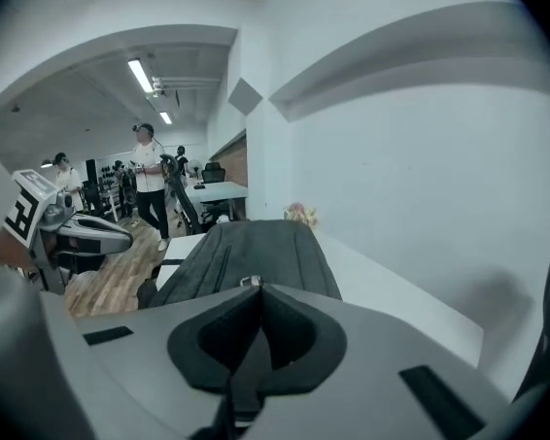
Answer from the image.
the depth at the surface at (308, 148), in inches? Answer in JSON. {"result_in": 31.4}
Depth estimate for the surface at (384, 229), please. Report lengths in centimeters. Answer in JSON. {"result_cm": 51.3}
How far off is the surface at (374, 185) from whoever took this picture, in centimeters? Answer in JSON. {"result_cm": 51.7}
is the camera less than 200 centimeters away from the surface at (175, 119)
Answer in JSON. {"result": false}
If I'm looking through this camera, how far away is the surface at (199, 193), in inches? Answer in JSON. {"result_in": 60.8}
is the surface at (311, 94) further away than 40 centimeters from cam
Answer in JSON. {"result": true}
